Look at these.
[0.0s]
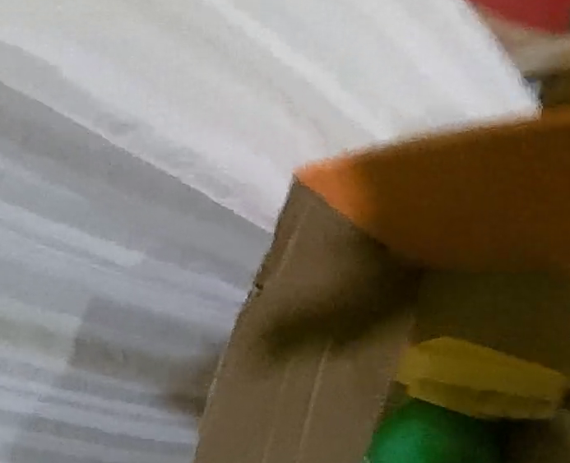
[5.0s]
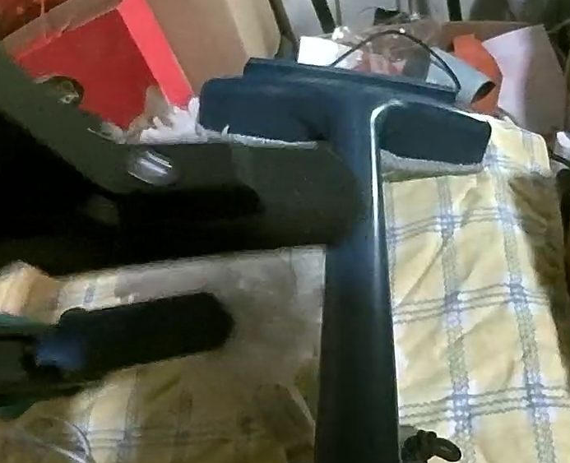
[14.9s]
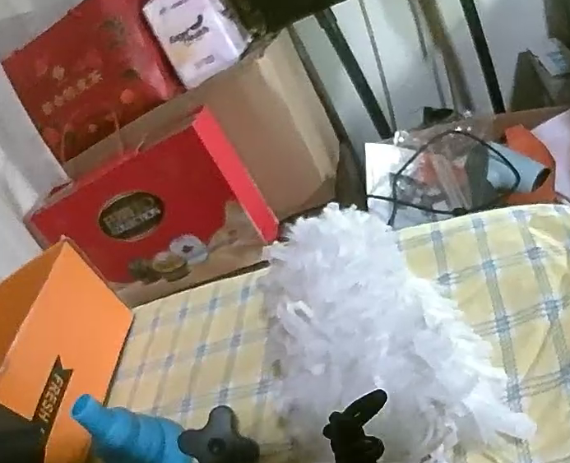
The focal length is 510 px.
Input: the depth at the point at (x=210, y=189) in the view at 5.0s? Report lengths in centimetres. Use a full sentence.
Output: The point at (x=210, y=189) in the view at 5.0s is at a depth of 7.6 cm.
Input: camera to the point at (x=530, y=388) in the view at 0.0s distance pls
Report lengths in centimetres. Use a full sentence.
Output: Measured from the camera, the point at (x=530, y=388) in the view at 0.0s is 16.0 cm away.
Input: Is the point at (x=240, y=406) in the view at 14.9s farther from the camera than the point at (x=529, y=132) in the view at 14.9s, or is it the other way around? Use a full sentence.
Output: Between the point at (x=240, y=406) in the view at 14.9s and the point at (x=529, y=132) in the view at 14.9s, the more distant from the lens is the point at (x=529, y=132) in the view at 14.9s.
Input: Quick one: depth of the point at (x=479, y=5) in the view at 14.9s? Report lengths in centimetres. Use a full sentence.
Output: From the lens, the point at (x=479, y=5) in the view at 14.9s is about 92.6 cm away.
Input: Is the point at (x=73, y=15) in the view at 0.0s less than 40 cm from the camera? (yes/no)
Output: yes
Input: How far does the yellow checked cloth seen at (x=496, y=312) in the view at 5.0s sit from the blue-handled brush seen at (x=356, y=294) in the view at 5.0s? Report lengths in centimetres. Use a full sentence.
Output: In the real scene, the blue-handled brush seen at (x=356, y=294) in the view at 5.0s and the yellow checked cloth seen at (x=496, y=312) in the view at 5.0s are separated by 8.5 cm, point to point.
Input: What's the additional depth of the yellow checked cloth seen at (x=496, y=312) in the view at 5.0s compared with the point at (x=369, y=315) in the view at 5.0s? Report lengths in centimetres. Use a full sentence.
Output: The yellow checked cloth seen at (x=496, y=312) in the view at 5.0s sits deeper in the scene than the point at (x=369, y=315) in the view at 5.0s, by 5.8 cm.
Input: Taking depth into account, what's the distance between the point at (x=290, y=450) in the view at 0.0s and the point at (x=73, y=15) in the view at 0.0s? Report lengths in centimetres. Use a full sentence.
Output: The estimated distance from the point at (x=73, y=15) in the view at 0.0s to the point at (x=290, y=450) in the view at 0.0s is 22.8 cm.
